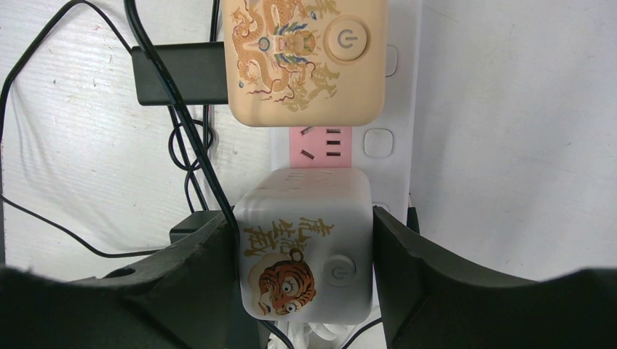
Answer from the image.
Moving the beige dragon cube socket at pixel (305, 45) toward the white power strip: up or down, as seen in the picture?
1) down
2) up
1
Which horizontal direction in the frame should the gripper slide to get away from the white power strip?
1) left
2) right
1
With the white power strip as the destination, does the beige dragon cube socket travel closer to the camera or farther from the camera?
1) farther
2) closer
1
